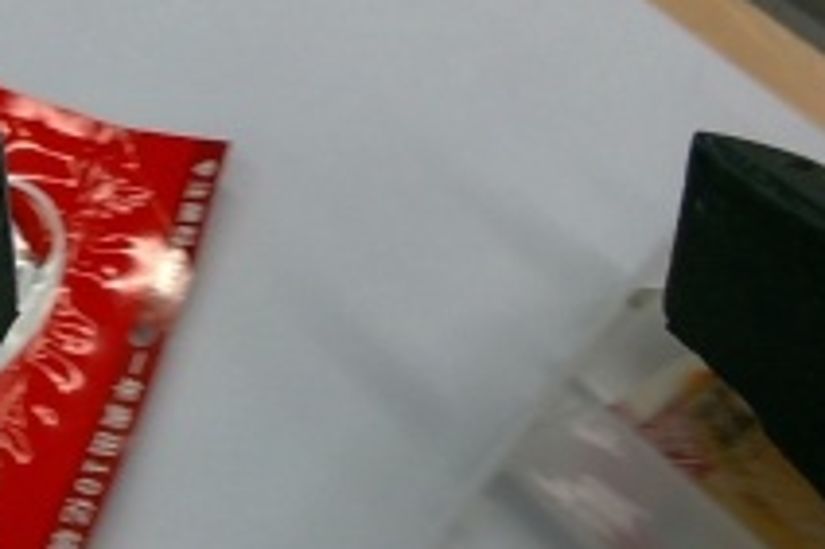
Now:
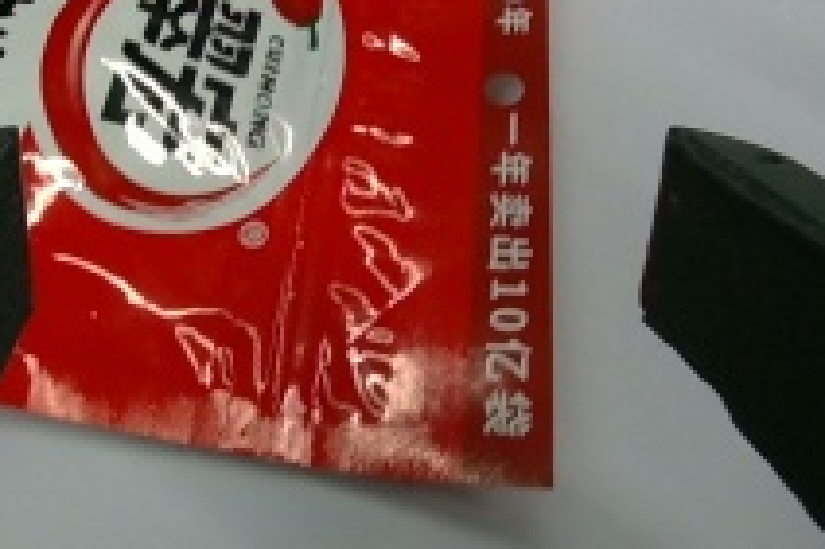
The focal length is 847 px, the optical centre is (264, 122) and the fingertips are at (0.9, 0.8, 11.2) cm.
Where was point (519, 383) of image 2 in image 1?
[80, 526]
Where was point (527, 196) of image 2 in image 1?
[130, 409]
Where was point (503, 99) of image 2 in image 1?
[139, 341]
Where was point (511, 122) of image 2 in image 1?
[138, 358]
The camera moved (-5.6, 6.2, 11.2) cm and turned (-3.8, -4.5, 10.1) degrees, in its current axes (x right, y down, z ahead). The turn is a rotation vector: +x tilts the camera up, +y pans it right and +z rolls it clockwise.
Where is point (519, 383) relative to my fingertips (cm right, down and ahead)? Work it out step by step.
Match in image 1: (80, 526)
Lens distortion: small
With the camera's turn undone = (80, 526) rotated by (3.8, 4.5, -10.1) degrees = (218, 474)
Parallax in x = 218 - 519 = -301 px
Pixels from centre = 218 - 264 = -46 px
Depth = (focal length * move right - pixels from centre * move ahead) / parallax = (847 * (-5.6) - (-46) * 11.2) / (-301) = (-4743.2 - (-515.2)) / (-301) = -4228 / (-301) = 14.0 cm
Right of the camera = (x - centre x) * depth / focal length = (519 - 264) * 14.0 / 847 = 4.2 cm
Down from the camera = (y - centre y) * depth / focal length = (383 - 122) * 14.0 / 847 = 4.3 cm
From the fingertips = (right, down, depth) - fingertips = (4.2, 4.3, 14.0) - (0.9, 0.8, 11.2) = (3.3, 3.5, 2.8) cm
Between the fingers? no
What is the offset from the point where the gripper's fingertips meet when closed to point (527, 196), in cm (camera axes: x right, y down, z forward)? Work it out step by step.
Match in image 1: (130, 409)
Lens distortion: small
With the camera's turn undone = (130, 409) rotated by (3.8, 4.5, -10.1) degrees = (245, 359)
Parallax in x = 245 - 527 = -282 px
Pixels from centre = 245 - 264 = -19 px
Depth = (focal length * move right - pixels from centre * move ahead) / parallax = (847 * (-5.6) - (-19) * 11.2) / (-282) = (-4743.2 - (-212.8)) / (-282) = -4530.4 / (-282) = 16.1 cm
Right of the camera = (x - centre x) * depth / focal length = (527 - 264) * 16.1 / 847 = 5.0 cm
Down from the camera = (y - centre y) * depth / focal length = (196 - 122) * 16.1 / 847 = 1.4 cm
From the fingertips = (right, down, depth) - fingertips = (5.0, 1.4, 16.1) - (0.9, 0.8, 11.2) = (4.1, 0.6, 4.9) cm
Between the fingers? no
